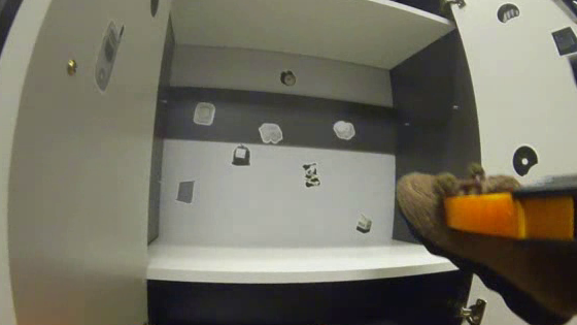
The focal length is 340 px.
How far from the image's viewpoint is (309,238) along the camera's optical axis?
2.056ft

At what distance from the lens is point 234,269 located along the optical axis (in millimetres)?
349

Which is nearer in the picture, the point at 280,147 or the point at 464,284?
the point at 464,284

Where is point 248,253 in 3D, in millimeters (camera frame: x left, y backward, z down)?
(58, -479, 156)

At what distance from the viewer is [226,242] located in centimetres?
58.7

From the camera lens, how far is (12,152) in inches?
2.99

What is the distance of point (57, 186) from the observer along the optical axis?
11.0 cm

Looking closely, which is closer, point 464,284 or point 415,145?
point 464,284

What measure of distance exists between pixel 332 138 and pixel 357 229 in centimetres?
21.4

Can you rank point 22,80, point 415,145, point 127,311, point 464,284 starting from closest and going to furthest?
point 22,80, point 127,311, point 464,284, point 415,145

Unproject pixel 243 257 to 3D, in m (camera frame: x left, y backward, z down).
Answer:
(0.061, -0.443, 0.151)

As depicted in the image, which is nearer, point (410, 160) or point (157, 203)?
point (157, 203)

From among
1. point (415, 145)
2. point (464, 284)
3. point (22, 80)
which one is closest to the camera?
point (22, 80)

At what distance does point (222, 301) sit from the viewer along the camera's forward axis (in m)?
0.54

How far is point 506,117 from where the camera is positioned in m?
0.38

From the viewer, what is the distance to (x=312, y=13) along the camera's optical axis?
506mm

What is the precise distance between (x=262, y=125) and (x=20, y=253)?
56.0cm

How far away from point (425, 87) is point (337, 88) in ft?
0.60

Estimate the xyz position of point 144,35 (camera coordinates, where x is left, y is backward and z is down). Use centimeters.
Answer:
(11.5, -24.0, -12.5)

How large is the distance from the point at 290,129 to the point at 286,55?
18.1 centimetres

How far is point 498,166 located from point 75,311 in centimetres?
48.4

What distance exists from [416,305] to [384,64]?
561 millimetres

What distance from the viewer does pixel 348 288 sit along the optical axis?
0.60 meters
